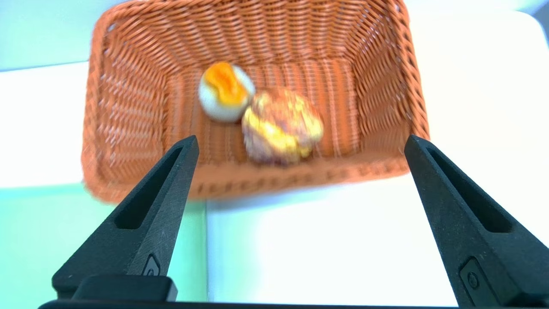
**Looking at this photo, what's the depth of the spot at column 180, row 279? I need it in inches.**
about 11.5 inches

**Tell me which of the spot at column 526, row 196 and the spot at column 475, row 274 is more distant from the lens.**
the spot at column 526, row 196

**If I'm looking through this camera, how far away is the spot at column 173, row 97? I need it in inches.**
about 13.0 inches

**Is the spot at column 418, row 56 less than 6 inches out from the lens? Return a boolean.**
false

